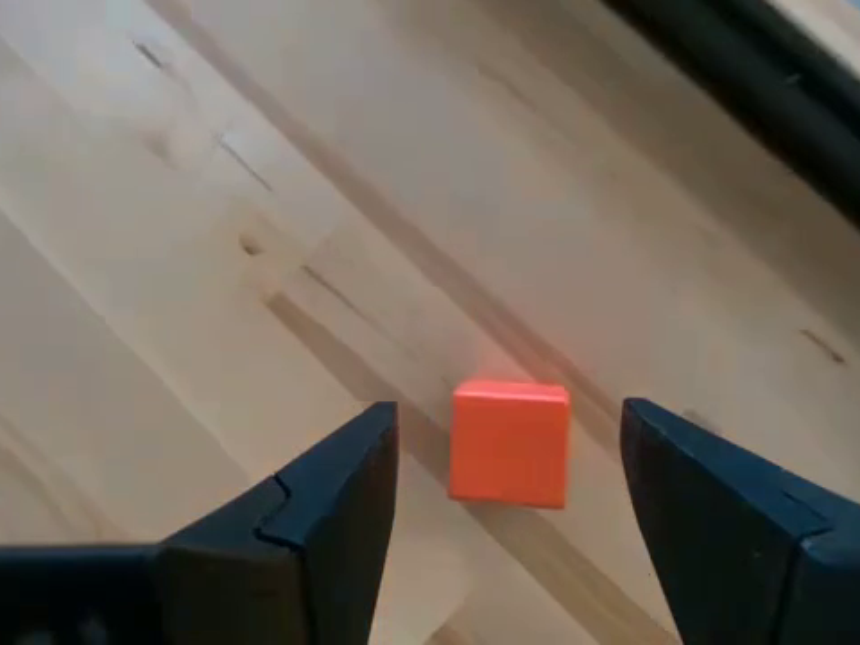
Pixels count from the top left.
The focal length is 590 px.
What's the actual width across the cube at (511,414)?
I'd say 29 mm.

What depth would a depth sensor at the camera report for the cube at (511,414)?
Roughly 151 mm from the viewpoint.

